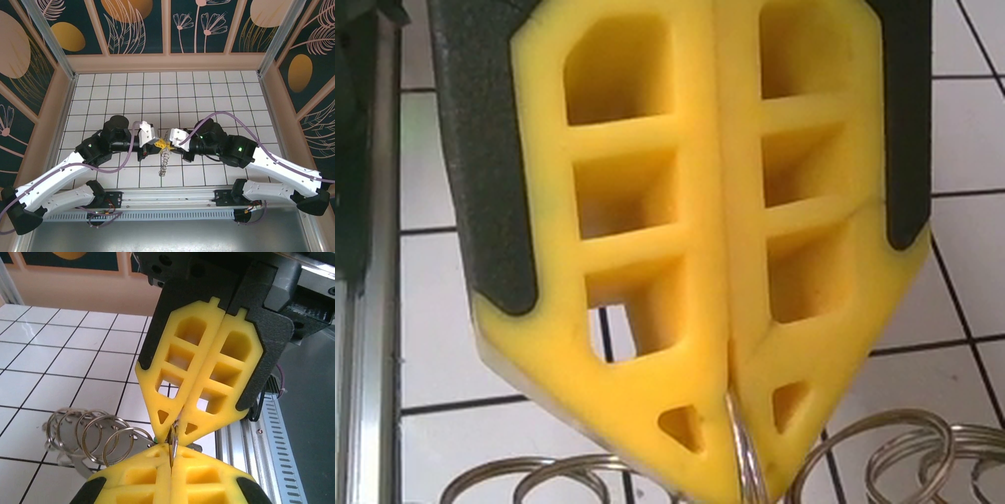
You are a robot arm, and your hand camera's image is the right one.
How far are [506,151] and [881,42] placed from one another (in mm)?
41

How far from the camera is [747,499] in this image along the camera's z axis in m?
0.086

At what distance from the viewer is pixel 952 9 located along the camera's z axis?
22.83 inches

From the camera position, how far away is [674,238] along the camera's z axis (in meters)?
0.080

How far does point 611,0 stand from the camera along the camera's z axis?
0.245ft

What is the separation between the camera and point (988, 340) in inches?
16.80

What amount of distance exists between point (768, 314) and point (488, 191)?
0.104 ft

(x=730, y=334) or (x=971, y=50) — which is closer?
(x=730, y=334)

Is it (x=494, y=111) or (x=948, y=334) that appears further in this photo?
(x=948, y=334)

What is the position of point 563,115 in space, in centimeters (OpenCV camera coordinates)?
(-1.0, -1.3, 7.5)

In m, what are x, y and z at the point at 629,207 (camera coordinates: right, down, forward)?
(-0.004, -0.005, 0.091)

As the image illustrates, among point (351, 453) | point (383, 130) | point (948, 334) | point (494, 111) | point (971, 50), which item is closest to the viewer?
point (494, 111)

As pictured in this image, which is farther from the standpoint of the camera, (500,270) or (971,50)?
(971,50)

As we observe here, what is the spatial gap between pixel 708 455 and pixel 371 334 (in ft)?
1.108

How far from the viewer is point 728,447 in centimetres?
8.6

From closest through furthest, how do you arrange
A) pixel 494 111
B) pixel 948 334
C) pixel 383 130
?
pixel 494 111, pixel 948 334, pixel 383 130

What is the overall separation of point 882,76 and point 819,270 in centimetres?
2.4

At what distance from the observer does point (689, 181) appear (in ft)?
0.261

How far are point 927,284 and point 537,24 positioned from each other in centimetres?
40.4

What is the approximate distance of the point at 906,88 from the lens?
0.279 ft

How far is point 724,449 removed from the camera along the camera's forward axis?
85 mm

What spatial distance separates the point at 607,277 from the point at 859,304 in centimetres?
2.9

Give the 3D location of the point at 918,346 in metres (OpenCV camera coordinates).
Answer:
(0.137, 0.052, 0.419)
